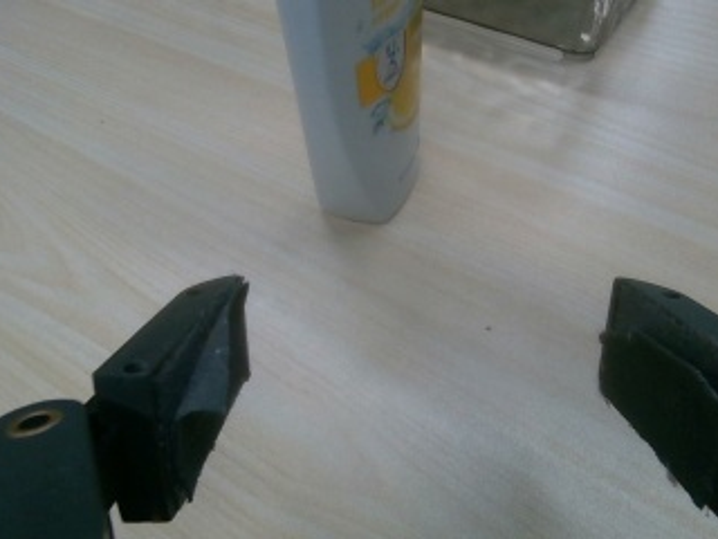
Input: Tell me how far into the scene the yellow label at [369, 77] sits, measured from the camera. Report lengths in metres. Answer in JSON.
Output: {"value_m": 0.130}
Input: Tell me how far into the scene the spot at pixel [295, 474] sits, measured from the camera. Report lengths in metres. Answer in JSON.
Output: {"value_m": 0.135}
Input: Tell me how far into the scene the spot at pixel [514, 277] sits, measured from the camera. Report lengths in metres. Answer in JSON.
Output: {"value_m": 0.166}
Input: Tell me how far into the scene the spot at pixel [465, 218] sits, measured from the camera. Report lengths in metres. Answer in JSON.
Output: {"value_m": 0.182}
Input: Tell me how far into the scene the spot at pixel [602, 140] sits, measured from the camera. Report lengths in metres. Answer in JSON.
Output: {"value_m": 0.200}
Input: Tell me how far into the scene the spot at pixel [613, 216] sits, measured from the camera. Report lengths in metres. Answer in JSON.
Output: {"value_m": 0.177}
